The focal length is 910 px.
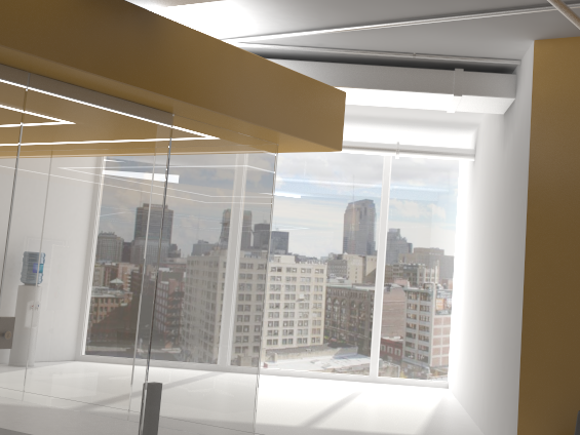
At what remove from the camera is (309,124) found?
9907 mm

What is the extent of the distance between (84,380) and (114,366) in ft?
1.14

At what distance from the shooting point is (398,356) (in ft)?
56.9

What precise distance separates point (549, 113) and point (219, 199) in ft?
11.7

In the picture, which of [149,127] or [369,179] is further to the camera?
[369,179]

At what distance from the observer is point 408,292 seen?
17404 millimetres

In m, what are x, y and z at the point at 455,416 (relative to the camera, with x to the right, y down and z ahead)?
(2.41, 2.89, 13.35)

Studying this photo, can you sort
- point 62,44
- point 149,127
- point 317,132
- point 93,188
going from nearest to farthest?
point 62,44, point 93,188, point 149,127, point 317,132

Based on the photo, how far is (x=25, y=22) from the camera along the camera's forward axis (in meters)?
6.82

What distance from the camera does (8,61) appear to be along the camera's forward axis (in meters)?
7.13

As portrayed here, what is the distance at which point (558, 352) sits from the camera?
9044 millimetres

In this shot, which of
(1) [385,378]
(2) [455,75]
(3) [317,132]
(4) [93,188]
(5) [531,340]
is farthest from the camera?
(1) [385,378]

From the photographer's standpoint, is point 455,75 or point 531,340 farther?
point 455,75

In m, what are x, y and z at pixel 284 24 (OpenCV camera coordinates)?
(-0.06, -2.09, 9.73)

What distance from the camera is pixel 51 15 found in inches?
276

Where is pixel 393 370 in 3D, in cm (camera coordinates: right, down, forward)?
(197, 289, 1732)

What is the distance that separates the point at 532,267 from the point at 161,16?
447 cm

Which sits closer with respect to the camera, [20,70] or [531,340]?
[20,70]

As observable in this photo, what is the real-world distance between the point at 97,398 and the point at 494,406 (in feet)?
16.4

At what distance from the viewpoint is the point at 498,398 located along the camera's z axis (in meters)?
10.7

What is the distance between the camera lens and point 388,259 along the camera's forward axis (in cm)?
1749

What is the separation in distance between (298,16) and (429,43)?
159 centimetres

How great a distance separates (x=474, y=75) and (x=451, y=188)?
694cm
